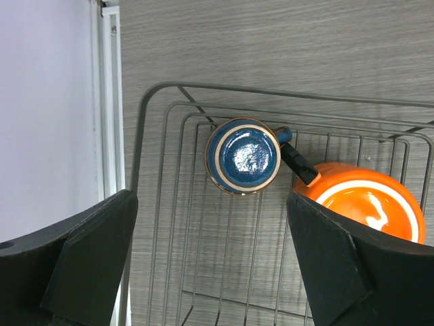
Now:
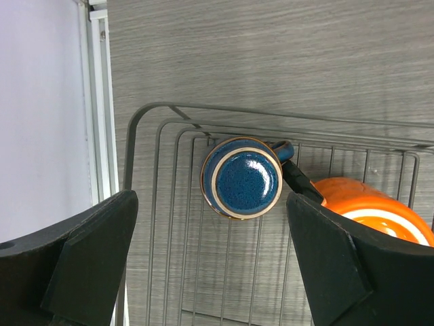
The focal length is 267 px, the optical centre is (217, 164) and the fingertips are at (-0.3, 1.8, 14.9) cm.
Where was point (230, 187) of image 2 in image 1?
[232, 161]
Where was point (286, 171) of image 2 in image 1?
[285, 152]
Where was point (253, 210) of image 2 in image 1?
[253, 184]
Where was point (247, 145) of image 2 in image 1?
[248, 123]
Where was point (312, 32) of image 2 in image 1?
[310, 28]
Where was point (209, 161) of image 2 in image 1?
[213, 139]
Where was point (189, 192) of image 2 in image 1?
[192, 178]
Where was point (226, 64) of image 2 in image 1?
[229, 57]
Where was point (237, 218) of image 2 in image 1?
[237, 191]
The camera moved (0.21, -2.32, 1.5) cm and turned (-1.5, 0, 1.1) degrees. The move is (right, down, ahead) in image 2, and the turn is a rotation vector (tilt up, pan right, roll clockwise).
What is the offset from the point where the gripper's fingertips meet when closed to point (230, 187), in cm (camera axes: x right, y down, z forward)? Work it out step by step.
Same point in image 1: (232, 161)
Lens distortion: small
Corrected for the turn = (232, 161) rotated by (1.5, 0, -1.1) degrees = (232, 154)
Parallax in y = 154 - 187 = -33 px
Pixels from centre = 154 - 164 = -10 px
Depth = (focal length · move down - pixels from centre · move ahead) / parallax = (267 · (-2.32) - (-10) · 1.5) / (-33) = (-619.44 - (-15)) / (-33) = -604.44 / (-33) = 18.3 cm
Right of the camera = (x - centre x) · depth / focal length = (230 - 217) · 18.3 / 267 = 0.9 cm
Down from the camera = (y - centre y) · depth / focal length = (187 - 164) · 18.3 / 267 = 1.6 cm
From the fingertips = (right, down, depth) - fingertips = (0.9, 1.6, 18.3) - (-0.3, 1.8, 14.9) = (1.2, -0.2, 3.4) cm
If I closed now, would that point be between the fingertips? no
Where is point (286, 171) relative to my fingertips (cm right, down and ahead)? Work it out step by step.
Same point in image 1: (285, 152)
Lens distortion: small
Corrected for the turn = (285, 152) rotated by (1.5, 0, -1.1) degrees = (285, 144)
Parallax in y = 144 - 171 = -27 px
Pixels from centre = 144 - 164 = -20 px
Depth = (focal length · move down - pixels from centre · move ahead) / parallax = (267 · (-2.32) - (-20) · 1.5) / (-27) = (-619.44 - (-30)) / (-27) = -589.44 / (-27) = 21.8 cm
Right of the camera = (x - centre x) · depth / focal length = (286 - 217) · 21.8 / 267 = 5.6 cm
Down from the camera = (y - centre y) · depth / focal length = (171 - 164) · 21.8 / 267 = 0.6 cm
From the fingertips = (right, down, depth) - fingertips = (5.6, 0.6, 21.8) - (-0.3, 1.8, 14.9) = (5.9, -1.2, 6.9) cm
If I closed now, would that point be between the fingertips? no
